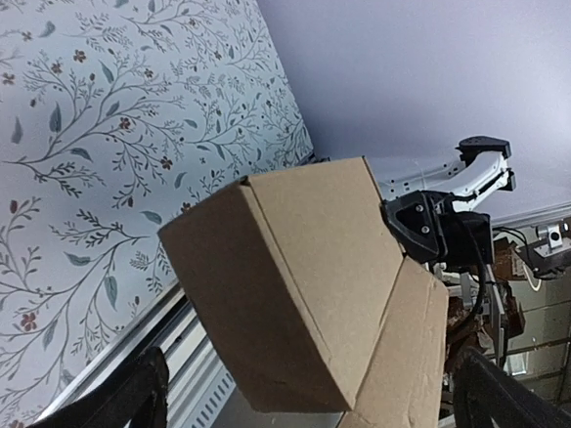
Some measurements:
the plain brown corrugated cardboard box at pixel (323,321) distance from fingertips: 0.02 m
